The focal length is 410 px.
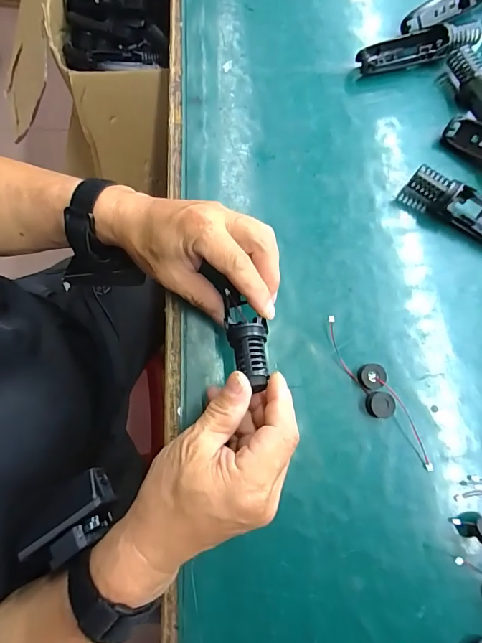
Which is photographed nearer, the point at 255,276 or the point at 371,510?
the point at 255,276

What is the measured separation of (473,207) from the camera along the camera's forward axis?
1.285ft

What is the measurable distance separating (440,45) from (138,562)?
52.7cm

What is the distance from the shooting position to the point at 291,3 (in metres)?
0.436

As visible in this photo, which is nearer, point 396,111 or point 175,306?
point 175,306

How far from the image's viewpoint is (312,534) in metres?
0.328

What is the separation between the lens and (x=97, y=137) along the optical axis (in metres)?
0.618

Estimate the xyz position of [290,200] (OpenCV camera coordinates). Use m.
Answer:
(0.046, -0.116, 0.386)

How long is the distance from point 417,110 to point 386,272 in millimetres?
182

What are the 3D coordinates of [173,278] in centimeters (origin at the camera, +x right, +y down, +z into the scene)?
(-5.4, -3.4, 31.6)

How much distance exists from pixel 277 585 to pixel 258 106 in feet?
1.385

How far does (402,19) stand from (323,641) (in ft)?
1.876

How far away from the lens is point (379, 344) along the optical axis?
0.363 metres

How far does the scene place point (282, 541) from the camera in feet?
1.066

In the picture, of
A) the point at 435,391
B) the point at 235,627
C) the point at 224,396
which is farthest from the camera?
the point at 435,391

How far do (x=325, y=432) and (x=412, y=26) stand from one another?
1.390 ft

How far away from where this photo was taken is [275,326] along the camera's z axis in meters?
0.357

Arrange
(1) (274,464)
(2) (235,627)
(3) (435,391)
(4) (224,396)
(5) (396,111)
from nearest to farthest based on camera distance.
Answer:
(1) (274,464)
(4) (224,396)
(2) (235,627)
(3) (435,391)
(5) (396,111)

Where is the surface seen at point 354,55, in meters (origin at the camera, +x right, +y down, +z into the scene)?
(0.119, -0.281, 0.424)

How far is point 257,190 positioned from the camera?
0.385 meters

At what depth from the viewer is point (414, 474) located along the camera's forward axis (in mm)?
340

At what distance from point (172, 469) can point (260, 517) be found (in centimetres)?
6.0

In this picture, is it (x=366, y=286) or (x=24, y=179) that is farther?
(x=366, y=286)
